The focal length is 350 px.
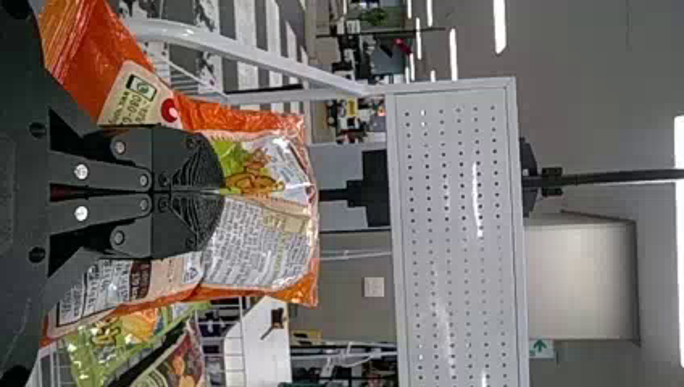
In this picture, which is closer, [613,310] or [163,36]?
[163,36]

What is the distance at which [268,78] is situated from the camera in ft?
12.933

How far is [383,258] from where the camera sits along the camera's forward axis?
7.002 feet

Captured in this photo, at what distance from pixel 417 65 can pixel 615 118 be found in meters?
5.265

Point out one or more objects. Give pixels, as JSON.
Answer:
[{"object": "orange bag", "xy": [258, 249]}]

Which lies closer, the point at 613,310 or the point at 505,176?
the point at 505,176

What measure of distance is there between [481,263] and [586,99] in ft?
7.990

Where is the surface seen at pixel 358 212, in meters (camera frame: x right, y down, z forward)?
(0.102, 0.122, 2.141)

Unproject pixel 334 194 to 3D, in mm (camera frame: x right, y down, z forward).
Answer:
(-30, 9, 1418)

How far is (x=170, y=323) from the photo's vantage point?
0.416 m

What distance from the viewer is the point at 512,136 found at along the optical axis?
1.681 ft

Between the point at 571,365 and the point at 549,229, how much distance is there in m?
1.380

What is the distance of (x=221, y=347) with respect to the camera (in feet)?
3.149

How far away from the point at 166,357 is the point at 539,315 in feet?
7.133

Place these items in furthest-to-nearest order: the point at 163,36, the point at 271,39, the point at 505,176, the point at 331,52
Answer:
the point at 331,52 → the point at 271,39 → the point at 505,176 → the point at 163,36

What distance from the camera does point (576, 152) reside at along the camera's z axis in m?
2.452

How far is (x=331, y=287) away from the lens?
2.180m

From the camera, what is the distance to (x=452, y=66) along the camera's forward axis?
5481 millimetres
